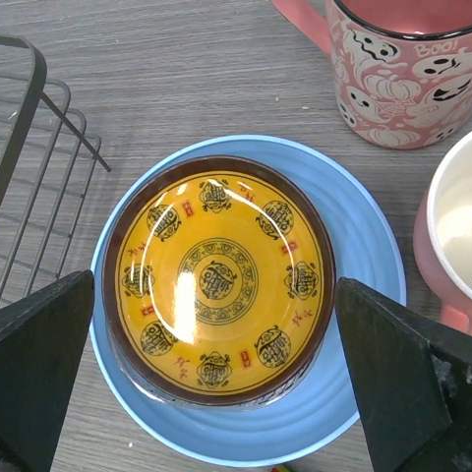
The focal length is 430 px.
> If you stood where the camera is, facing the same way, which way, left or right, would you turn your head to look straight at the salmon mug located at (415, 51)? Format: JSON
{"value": "right"}
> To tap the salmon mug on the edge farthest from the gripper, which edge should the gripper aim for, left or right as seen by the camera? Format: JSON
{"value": "right"}
